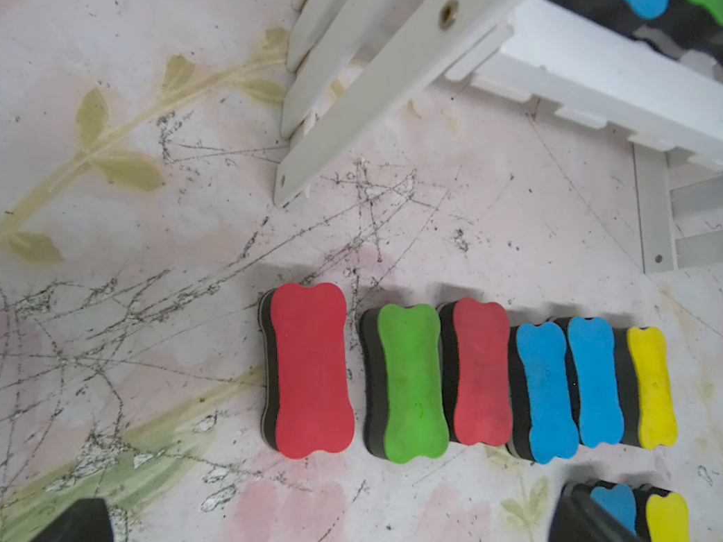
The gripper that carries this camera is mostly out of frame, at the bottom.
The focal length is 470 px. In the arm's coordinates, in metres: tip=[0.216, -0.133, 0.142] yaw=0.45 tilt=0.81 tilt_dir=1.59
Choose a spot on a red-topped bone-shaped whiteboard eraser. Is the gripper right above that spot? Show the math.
Red-topped bone-shaped whiteboard eraser: pixel (305, 314)
Going straight down, the gripper lands at: (217, 450)
Error right in the picture ~ 0.032 m
Error up in the picture ~ 0.055 m
Picture right, in the arm's axes = (cos(yaw), sin(yaw)) = (cos(0.45), sin(0.45)) = (0.900, 0.435)
Picture up, in the arm's axes = (-sin(yaw), cos(yaw)) = (-0.435, 0.900)
Move = error right * picture right + error up * picture up = 0.032 * (0.900, 0.435) + 0.055 * (-0.435, 0.900) = (0.005, 0.063) m
Target = tip + move = (0.216, -0.133) + (0.005, 0.063) = (0.221, -0.070) m
Distance to move = sqrt(0.005**2 + 0.063**2) = 0.063 m
Lined up (within 0.02 m)? 0.063 >= 0.02, so no
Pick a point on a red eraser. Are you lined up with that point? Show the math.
Red eraser: pixel (476, 389)
Going straight down, the gripper lands at: (217, 450)
Error right in the picture ~ 0.129 m
Error up in the picture ~ 0.024 m
Picture right, in the arm's axes = (cos(yaw), sin(yaw)) = (cos(0.45), sin(0.45)) = (0.900, 0.435)
Picture up, in the arm's axes = (-sin(yaw), cos(yaw)) = (-0.435, 0.900)
Move = error right * picture right + error up * picture up = 0.129 * (0.900, 0.435) + 0.024 * (-0.435, 0.900) = (0.106, 0.078) m
Target = tip + move = (0.216, -0.133) + (0.106, 0.078) = (0.322, -0.055) m
Distance to move = sqrt(0.106**2 + 0.078**2) = 0.132 m
Lined up (within 0.02 m)? 0.132 >= 0.02, so no
